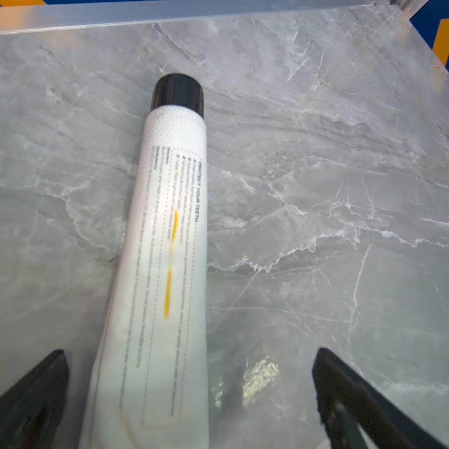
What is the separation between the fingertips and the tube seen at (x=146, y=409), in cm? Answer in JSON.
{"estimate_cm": 2.2}
